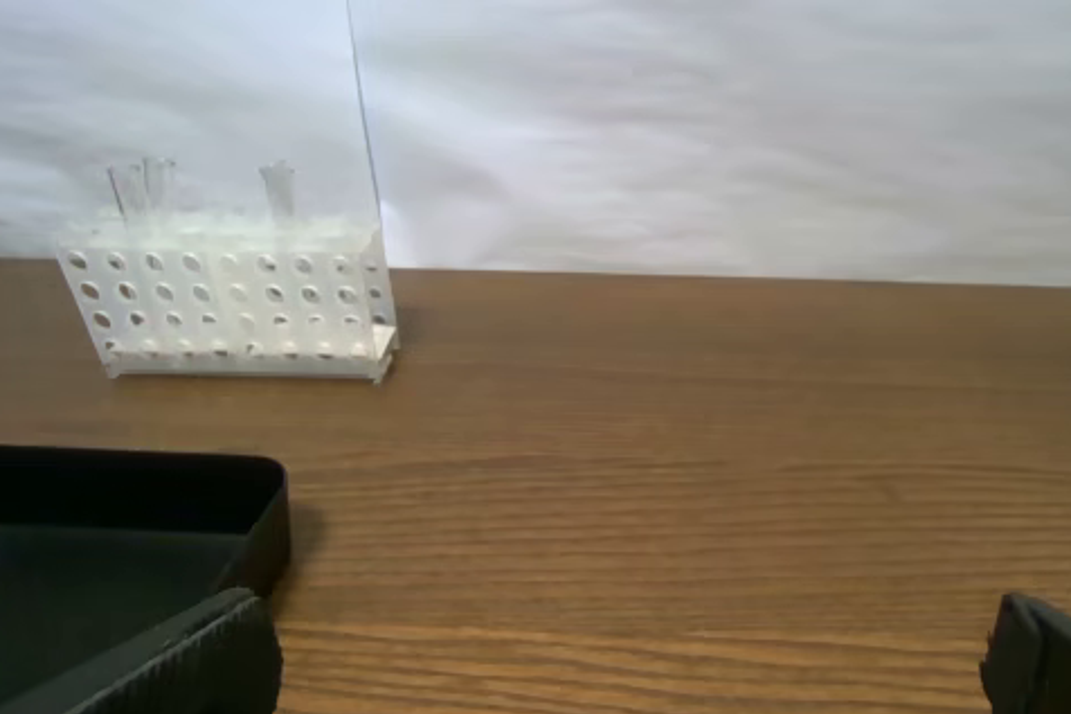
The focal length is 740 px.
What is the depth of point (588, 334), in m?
0.529
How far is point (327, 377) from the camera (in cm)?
46.9
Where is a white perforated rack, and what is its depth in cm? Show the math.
Pixel: (214, 293)
Edge pixels: (63, 272), (385, 278)
Apparent span = sqrt((385 - 63)^2 + (278 - 272)^2) = 322 px
Physical span ≈ 18.8 cm
Distance from the camera = focal length * physical span / apparent span = 740 * 18.8 / 322 = 43.2 cm
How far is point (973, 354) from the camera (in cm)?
51.8
